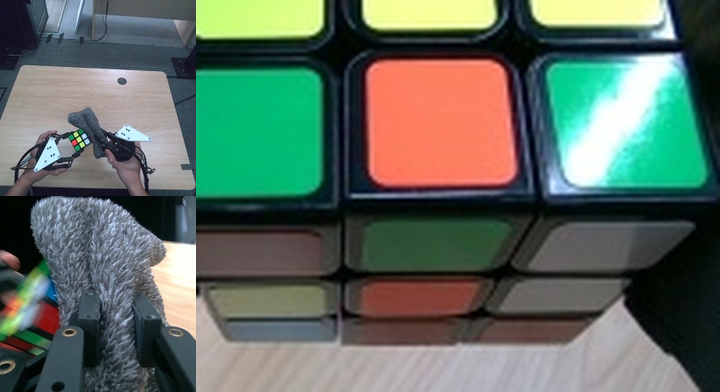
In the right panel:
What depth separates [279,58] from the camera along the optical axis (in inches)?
3.32

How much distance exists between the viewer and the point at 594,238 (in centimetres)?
8.8

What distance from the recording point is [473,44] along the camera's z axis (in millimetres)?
89

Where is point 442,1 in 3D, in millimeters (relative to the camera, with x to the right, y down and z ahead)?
(-2, -23, 89)

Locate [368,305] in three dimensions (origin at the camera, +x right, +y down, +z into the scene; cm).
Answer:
(-1.3, 1.5, 10.5)

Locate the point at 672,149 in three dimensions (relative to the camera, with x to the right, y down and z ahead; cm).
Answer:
(2.2, -0.5, 8.6)

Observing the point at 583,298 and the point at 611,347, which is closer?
the point at 583,298

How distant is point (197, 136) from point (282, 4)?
19 millimetres

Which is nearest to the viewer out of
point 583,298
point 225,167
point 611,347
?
point 225,167

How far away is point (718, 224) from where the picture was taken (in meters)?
0.088

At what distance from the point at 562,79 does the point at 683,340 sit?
0.113ft

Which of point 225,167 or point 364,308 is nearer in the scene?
point 225,167

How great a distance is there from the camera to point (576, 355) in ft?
0.902

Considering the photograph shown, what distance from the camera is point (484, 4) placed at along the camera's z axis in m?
0.090

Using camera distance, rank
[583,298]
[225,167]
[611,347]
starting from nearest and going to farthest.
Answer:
1. [225,167]
2. [583,298]
3. [611,347]

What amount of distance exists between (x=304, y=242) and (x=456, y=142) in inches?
0.77

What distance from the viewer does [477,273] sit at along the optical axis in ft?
0.314

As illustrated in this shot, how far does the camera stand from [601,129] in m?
0.086

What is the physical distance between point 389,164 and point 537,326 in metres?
0.052

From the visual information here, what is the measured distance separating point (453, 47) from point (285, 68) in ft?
0.063

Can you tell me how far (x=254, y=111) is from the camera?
8.1cm

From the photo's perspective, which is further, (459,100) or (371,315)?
(371,315)

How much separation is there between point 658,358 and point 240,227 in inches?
8.56
